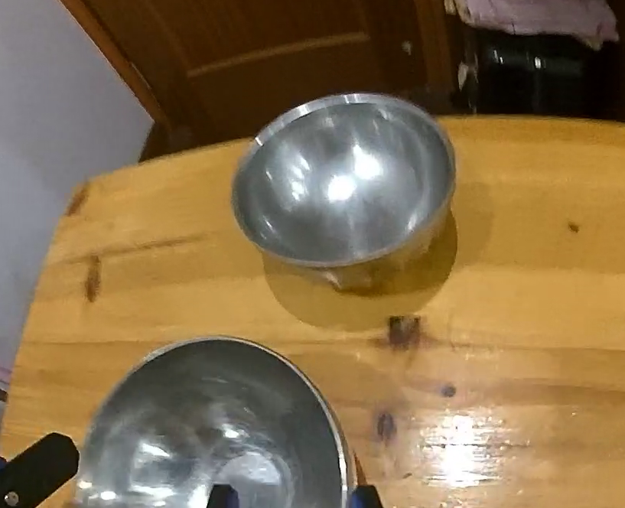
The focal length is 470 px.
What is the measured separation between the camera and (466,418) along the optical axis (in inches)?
7.94

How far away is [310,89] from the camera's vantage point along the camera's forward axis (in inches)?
53.71

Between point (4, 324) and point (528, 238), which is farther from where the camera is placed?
point (4, 324)

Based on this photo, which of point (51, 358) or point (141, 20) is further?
point (141, 20)

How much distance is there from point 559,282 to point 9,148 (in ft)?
3.562

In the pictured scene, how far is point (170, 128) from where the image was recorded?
150.7 cm

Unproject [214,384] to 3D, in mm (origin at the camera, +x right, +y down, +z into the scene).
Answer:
(-41, 53, 185)

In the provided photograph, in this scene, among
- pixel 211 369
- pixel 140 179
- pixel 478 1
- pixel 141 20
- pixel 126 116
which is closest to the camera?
pixel 211 369

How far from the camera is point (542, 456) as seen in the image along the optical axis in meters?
0.182

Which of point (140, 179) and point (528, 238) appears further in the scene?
point (140, 179)

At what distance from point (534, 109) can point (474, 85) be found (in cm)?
13.2

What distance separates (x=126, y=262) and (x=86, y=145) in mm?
1007

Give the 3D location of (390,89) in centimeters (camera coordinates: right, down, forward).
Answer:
(22.9, -50.2, 133.0)

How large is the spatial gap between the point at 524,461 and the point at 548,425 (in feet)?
0.068

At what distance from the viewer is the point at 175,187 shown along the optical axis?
343 millimetres

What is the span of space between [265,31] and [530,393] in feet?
4.050

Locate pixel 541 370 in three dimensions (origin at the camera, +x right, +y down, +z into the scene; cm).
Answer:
(11.2, 5.1, 20.3)

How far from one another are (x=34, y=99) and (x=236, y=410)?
1113 millimetres

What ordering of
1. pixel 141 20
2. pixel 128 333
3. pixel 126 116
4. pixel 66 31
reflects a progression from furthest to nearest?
pixel 126 116 → pixel 141 20 → pixel 66 31 → pixel 128 333

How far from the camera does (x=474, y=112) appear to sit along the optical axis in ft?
2.963

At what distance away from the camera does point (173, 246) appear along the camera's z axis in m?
0.311

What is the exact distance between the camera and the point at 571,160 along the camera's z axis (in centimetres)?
26.3

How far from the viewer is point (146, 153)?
140.8cm
